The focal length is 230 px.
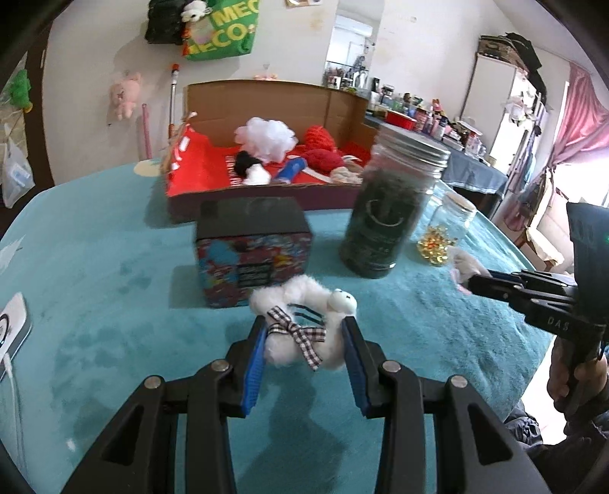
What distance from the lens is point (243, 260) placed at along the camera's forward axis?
5.24 inches

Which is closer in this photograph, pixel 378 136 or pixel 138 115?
pixel 378 136

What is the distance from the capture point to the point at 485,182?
1.095 meters

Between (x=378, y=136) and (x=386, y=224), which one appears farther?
(x=386, y=224)

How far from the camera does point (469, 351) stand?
15.9 cm

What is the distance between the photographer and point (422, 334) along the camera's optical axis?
0.169 m

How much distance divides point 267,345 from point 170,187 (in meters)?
0.176

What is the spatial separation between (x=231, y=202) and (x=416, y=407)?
0.143 meters

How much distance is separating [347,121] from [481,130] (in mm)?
1746

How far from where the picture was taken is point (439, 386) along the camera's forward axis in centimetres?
6.7

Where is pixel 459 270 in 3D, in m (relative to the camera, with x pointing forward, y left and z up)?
(0.178, -0.140, -0.006)

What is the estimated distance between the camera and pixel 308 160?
14.20 inches

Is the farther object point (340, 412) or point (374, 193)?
point (374, 193)

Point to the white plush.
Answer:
[305, 323]

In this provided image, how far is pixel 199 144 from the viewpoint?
33.0cm

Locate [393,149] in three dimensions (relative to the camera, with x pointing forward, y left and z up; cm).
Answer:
(13.8, -6.0, 7.8)

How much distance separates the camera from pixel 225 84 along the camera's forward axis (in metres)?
0.311

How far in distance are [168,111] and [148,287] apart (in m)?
1.239
